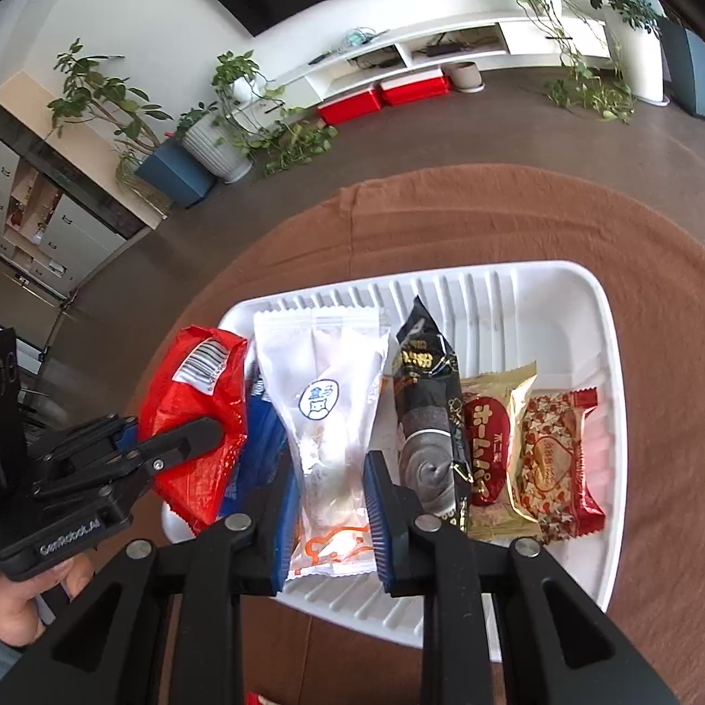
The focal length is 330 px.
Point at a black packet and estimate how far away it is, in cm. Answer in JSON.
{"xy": [430, 412], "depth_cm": 14.2}
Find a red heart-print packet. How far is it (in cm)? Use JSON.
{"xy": [558, 467], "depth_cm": 11.6}
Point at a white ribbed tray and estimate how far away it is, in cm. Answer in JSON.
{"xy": [596, 326], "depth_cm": 12.3}
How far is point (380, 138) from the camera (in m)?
1.250
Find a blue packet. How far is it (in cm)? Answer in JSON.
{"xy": [260, 456], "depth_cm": 18.7}
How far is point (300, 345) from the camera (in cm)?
10.8
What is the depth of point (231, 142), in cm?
158.5
